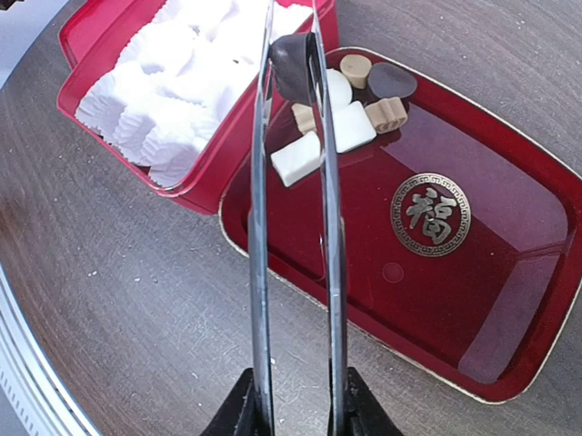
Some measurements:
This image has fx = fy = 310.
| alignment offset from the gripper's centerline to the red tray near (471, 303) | 11.2 centimetres to the right, 3.4 centimetres down. |
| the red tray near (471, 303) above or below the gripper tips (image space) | Above. |
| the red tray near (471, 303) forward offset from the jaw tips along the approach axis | 7.2 centimetres. |
